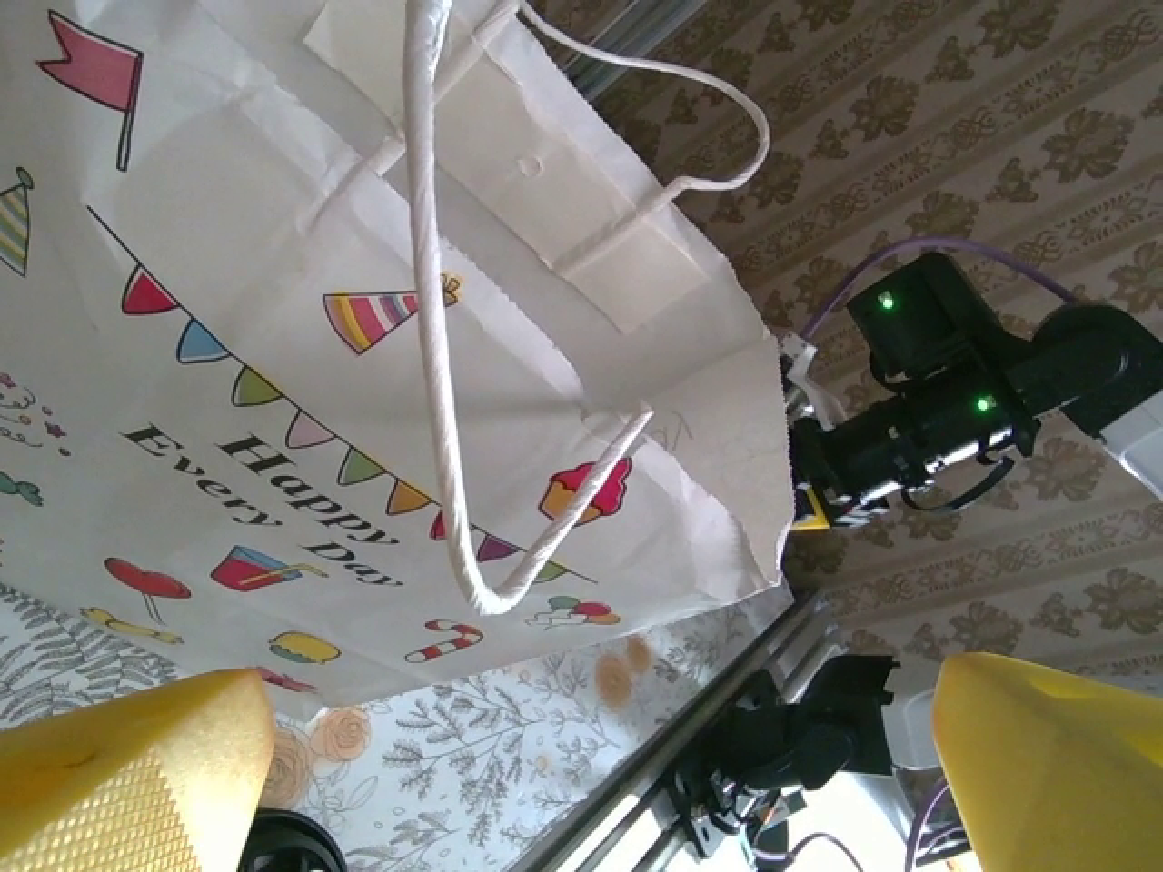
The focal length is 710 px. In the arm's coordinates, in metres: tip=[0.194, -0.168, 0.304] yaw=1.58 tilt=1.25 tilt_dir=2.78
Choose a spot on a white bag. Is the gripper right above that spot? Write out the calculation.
White bag: at (215, 445)
Spot straight below the gripper: (15, 865)
Offset right in the picture ≈ -0.031 m (measured in the arm's xy plane; from this camera angle, the point appears right of the landing spot)
Offset up in the picture ≈ 0.076 m
Picture right, in the arm's axes = (cos(yaw), sin(yaw)) = (cos(1.58), sin(1.58)) = (-0.009, 1.000)
Picture up, in the arm's axes = (-sin(yaw), cos(yaw)) = (-1.000, -0.009)
Move = offset right × picture right + offset up × picture up = -0.031 × (-0.009, 1.000) + 0.076 × (-1.000, -0.009) = (-0.076, -0.032) m
New position = tip + move = (0.194, -0.168) + (-0.076, -0.032) = (0.118, -0.200) m
Distance to move = √((-0.076)² + (-0.032)²) = 0.082 m
Lined up (within 0.02 m)? 0.082 ≥ 0.02, so no
